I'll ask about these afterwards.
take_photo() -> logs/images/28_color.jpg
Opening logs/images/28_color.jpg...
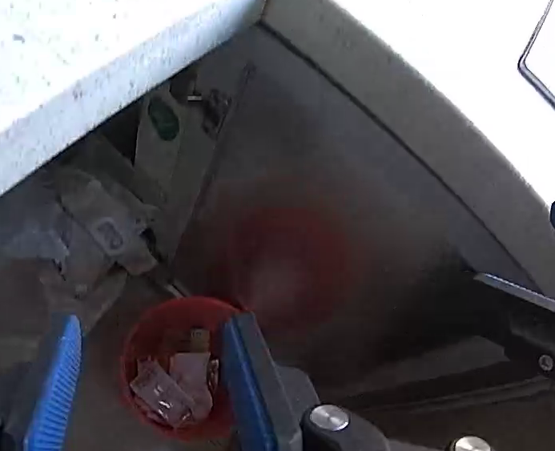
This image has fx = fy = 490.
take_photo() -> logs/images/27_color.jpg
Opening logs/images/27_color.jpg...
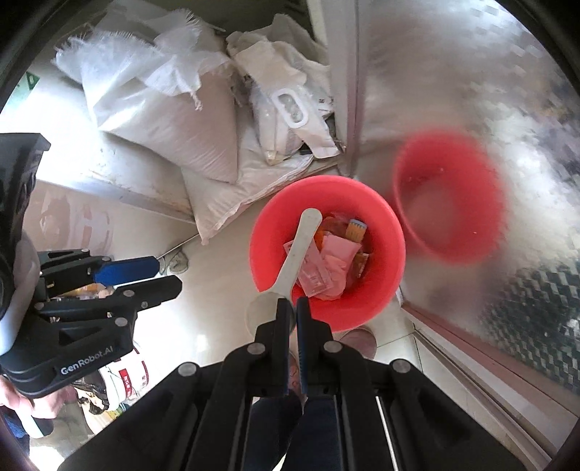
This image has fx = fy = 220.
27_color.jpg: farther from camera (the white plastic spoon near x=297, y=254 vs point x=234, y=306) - Point x=234, y=306
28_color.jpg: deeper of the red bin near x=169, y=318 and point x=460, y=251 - The red bin near x=169, y=318
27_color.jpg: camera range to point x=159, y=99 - 20.0 cm
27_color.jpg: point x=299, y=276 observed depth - 45.3 cm
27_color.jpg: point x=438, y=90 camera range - 8.8 cm
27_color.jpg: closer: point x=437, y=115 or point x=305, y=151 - Point x=437, y=115
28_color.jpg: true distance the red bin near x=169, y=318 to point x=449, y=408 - 46.6 cm
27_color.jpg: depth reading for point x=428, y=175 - 16.1 cm
